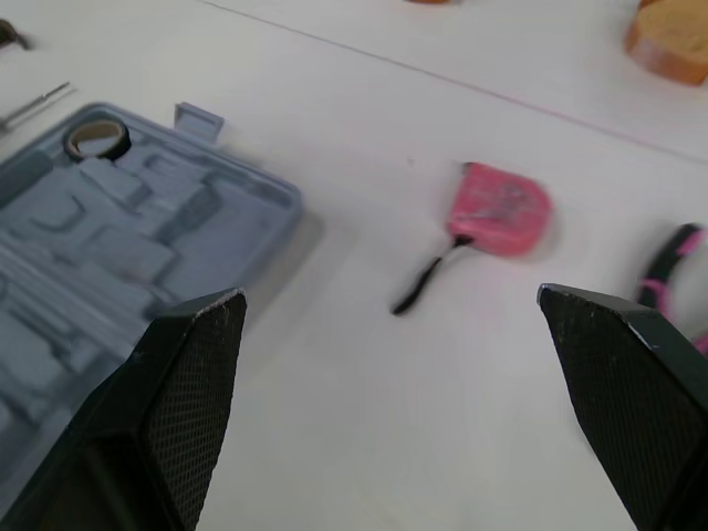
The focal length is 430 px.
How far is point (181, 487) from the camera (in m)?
0.065
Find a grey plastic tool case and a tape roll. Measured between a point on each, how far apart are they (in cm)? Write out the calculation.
Grey plastic tool case: pixel (108, 242), depth: about 25.8 cm
Tape roll: pixel (102, 132), depth: about 31.2 cm
Offset across the image: about 9.1 cm
Depth offset = 31.2 - 25.8 = 5.4 cm
Distance = sqrt(offset across the image^2 + depth offset^2) = sqrt(9.1^2 + 5.4^2) = 10.6 cm
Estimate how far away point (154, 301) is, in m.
0.229
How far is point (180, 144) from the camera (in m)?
0.292
